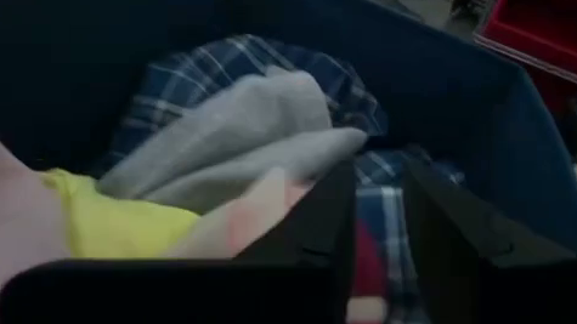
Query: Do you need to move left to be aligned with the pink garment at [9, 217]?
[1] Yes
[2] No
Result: 1
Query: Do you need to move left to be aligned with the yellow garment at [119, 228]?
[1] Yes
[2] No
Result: 1
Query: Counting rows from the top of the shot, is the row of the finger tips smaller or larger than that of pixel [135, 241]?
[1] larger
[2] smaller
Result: 2
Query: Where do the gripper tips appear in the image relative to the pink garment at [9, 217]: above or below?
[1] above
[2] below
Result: 1
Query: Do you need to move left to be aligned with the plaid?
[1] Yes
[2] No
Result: 1
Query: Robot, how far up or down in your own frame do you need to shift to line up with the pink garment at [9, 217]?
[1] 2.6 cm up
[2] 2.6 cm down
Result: 2
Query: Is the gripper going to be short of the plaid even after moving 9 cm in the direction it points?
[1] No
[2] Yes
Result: 2
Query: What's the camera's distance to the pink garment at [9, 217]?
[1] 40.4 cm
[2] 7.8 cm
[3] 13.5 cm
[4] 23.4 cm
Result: 3
